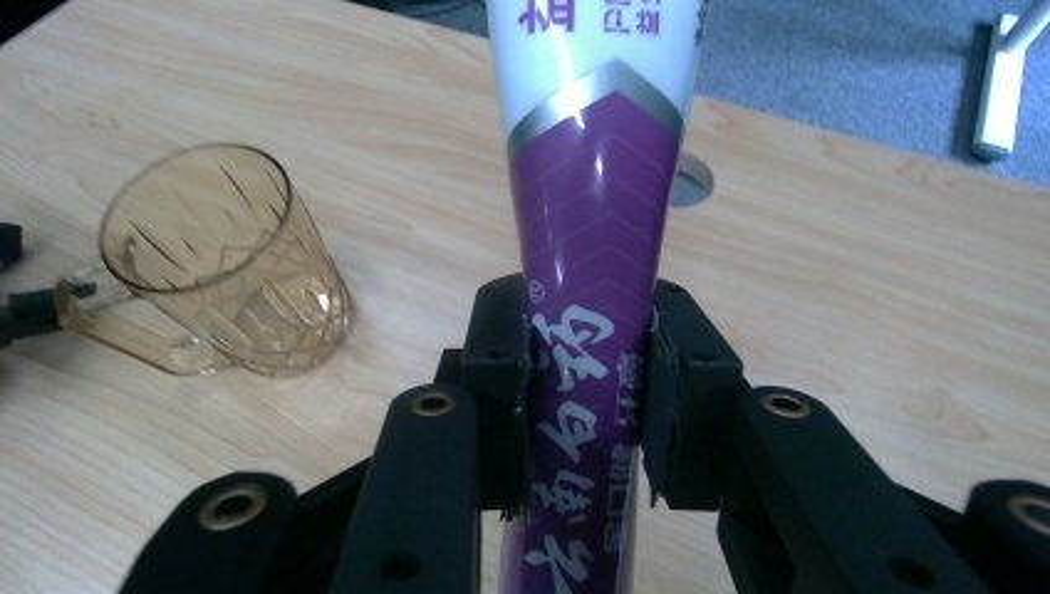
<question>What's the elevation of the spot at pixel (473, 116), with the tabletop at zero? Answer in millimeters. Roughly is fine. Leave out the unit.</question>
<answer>0</answer>
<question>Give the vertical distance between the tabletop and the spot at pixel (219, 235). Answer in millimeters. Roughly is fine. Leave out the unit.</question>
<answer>53</answer>
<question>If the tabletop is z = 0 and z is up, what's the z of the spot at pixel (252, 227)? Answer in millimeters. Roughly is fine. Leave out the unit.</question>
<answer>48</answer>
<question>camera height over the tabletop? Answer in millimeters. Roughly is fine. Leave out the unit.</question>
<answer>272</answer>
